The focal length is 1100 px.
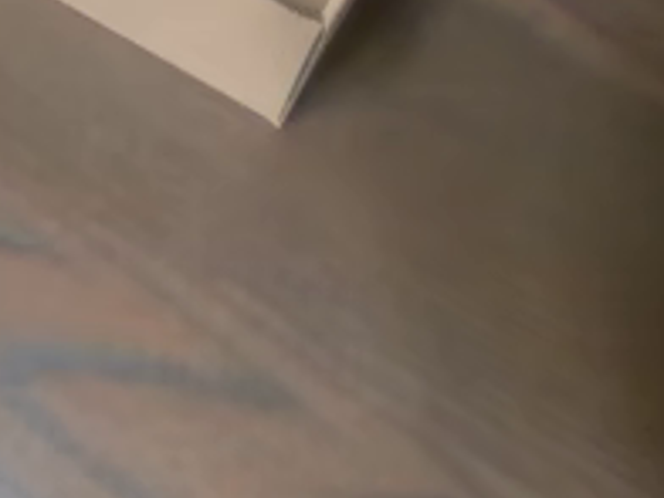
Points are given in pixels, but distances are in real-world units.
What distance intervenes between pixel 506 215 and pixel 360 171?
2.35 inches

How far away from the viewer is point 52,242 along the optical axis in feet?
1.34

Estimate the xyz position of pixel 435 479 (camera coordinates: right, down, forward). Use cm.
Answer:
(3.6, 8.5, 42.0)

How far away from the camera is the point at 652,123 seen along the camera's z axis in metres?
0.47

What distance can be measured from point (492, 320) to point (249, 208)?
0.10m

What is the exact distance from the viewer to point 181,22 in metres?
0.39

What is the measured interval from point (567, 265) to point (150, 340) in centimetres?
16.5

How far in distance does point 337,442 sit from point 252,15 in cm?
16.0

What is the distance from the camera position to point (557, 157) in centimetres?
45.7

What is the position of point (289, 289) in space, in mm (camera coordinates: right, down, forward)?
(-18, 15, 424)

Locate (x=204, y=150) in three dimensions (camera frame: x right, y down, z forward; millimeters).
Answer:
(-51, -39, 428)

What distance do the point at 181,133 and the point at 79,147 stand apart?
4.0 centimetres

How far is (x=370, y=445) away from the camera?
418 millimetres

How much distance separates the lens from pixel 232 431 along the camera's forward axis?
16.07 inches

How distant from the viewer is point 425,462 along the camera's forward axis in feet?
1.38

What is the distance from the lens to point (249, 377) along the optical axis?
414 mm

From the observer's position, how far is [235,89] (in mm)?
428
